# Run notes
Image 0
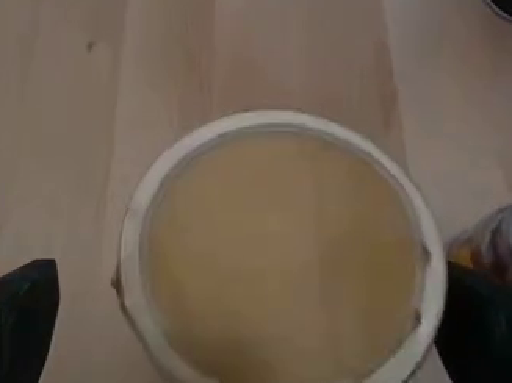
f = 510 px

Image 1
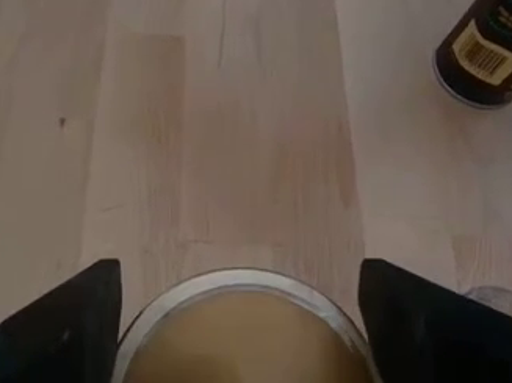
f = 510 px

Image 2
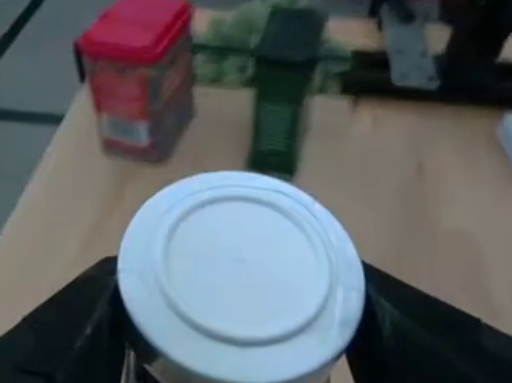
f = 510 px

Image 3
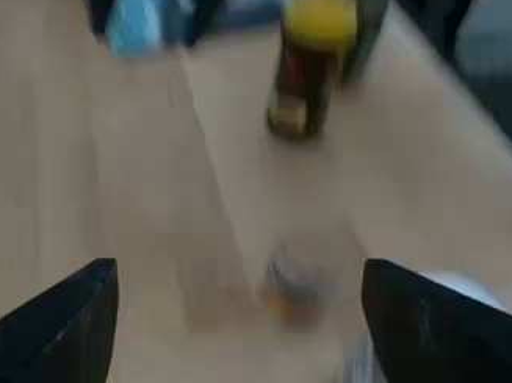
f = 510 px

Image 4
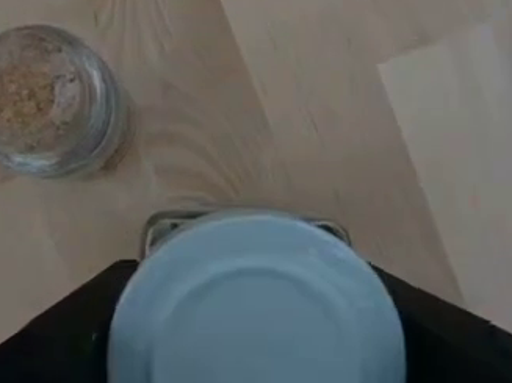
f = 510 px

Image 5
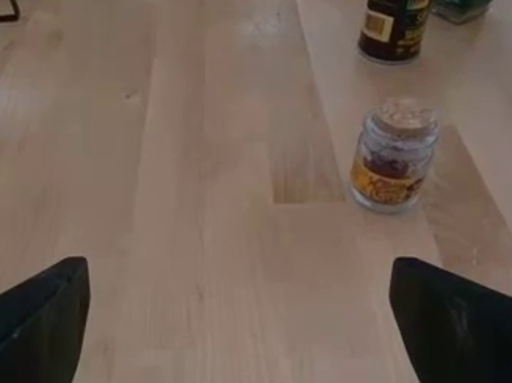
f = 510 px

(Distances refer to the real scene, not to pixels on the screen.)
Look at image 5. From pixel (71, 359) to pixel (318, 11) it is 43.2 cm.
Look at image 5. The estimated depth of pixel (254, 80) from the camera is 39.2 cm.
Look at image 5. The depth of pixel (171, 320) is 24.8 cm.
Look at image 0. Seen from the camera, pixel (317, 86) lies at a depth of 23.9 cm.
